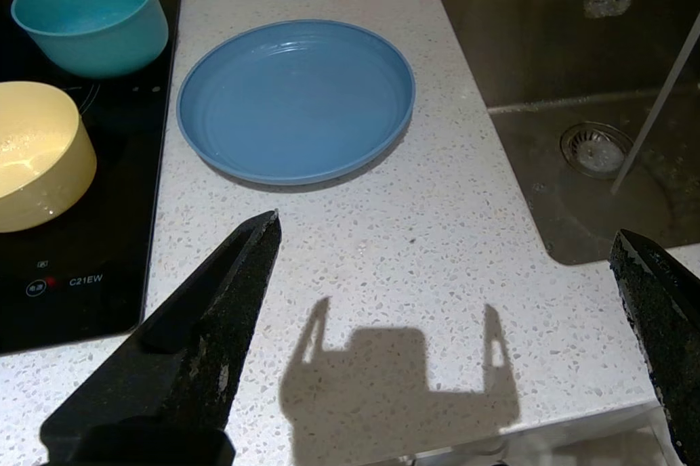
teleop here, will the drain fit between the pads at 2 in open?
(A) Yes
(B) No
(B) No
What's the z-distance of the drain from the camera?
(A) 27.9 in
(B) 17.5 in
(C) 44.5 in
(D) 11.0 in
(A) 27.9 in
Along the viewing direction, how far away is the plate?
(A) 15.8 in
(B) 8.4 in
(A) 15.8 in
